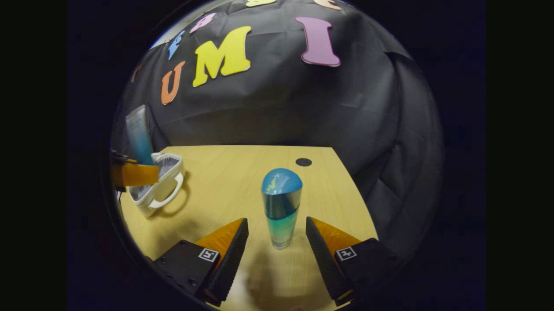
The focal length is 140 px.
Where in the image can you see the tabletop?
[242, 174]

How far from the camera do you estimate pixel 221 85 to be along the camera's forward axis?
576mm

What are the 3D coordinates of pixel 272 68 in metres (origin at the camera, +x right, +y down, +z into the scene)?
(-0.018, -0.435, 0.523)

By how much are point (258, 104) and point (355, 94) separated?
449mm

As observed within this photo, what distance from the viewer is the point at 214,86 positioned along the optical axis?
576 millimetres

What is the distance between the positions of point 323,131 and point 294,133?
140 mm

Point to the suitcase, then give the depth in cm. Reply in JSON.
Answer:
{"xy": [161, 184], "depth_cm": 29.7}

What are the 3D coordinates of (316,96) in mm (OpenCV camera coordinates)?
(171, -299, 567)

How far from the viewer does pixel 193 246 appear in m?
0.065

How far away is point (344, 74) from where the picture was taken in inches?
19.34

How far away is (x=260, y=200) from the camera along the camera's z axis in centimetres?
34.6

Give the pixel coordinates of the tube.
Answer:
(139, 136)

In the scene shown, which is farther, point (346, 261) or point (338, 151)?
point (338, 151)

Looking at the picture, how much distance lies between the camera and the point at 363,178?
76.1 cm

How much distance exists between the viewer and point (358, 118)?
58.4 cm

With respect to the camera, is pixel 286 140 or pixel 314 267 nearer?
pixel 314 267

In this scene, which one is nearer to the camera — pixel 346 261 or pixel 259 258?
pixel 346 261

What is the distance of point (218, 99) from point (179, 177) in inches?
18.21

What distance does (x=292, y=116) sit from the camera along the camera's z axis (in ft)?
2.061

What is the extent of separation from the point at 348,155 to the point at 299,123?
32.3cm
